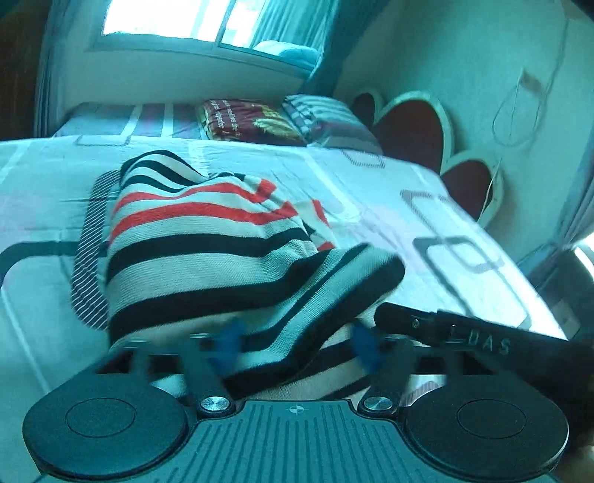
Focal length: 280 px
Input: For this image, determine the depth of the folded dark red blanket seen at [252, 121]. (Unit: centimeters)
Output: Roughly 123.4 cm.
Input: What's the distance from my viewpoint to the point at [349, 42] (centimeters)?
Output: Roughly 154.3 cm.
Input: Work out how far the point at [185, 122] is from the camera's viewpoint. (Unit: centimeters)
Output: Roughly 128.5 cm.
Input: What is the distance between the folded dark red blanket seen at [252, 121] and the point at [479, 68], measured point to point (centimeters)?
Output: Roughly 140.9 cm.
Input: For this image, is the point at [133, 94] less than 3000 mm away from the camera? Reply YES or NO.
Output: YES.
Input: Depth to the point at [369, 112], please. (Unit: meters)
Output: Roughly 1.791 m.
